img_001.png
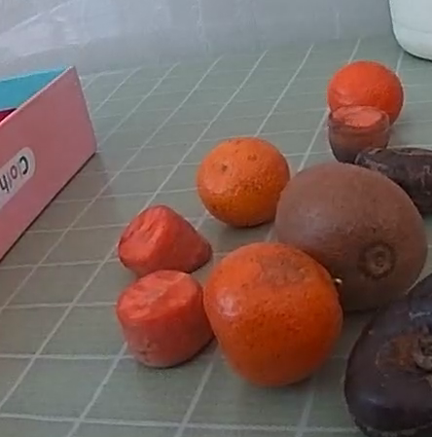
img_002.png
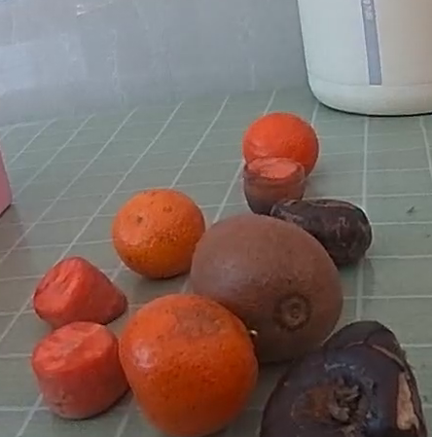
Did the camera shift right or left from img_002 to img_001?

left

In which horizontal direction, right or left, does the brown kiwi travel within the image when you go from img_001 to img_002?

left

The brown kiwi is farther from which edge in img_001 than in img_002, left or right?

left

